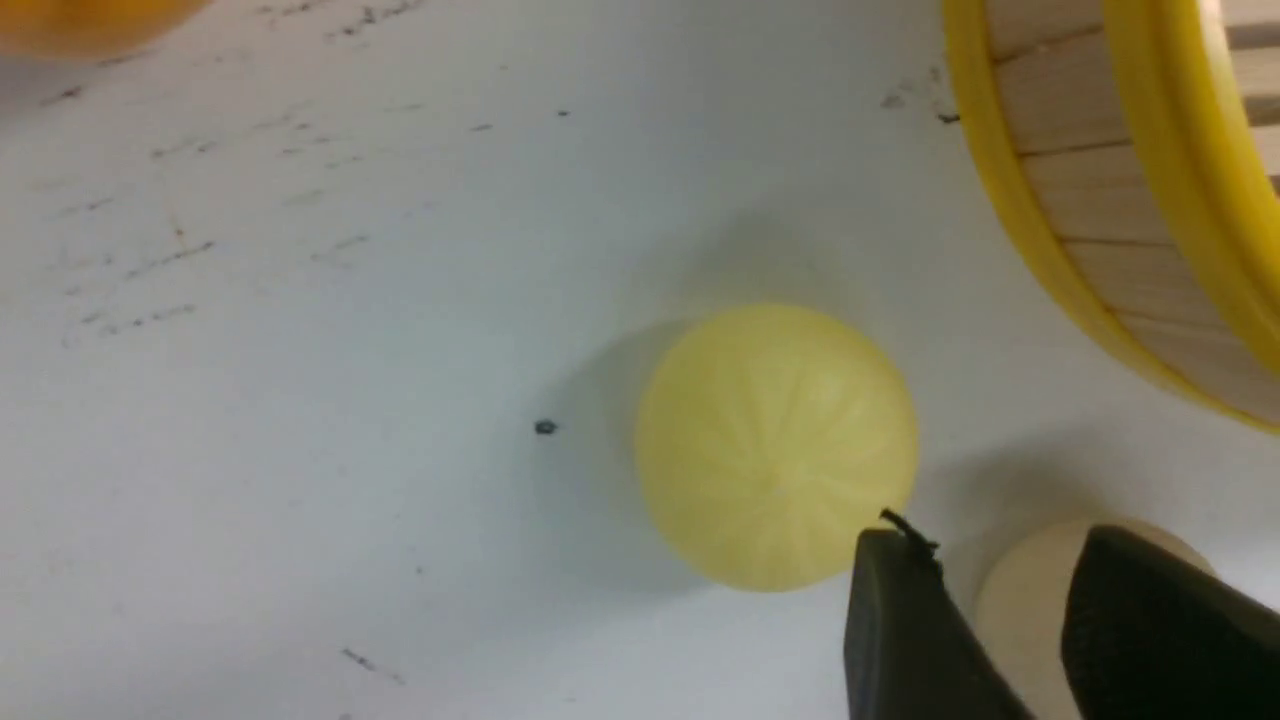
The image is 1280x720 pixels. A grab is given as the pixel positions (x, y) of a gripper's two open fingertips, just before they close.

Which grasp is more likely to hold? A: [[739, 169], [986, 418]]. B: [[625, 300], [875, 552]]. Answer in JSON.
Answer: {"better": "B", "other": "slips"}

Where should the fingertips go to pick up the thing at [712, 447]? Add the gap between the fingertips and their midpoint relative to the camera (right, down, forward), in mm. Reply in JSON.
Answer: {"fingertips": [[629, 564], [890, 286]], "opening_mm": 77, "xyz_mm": [23, 11, 183]}

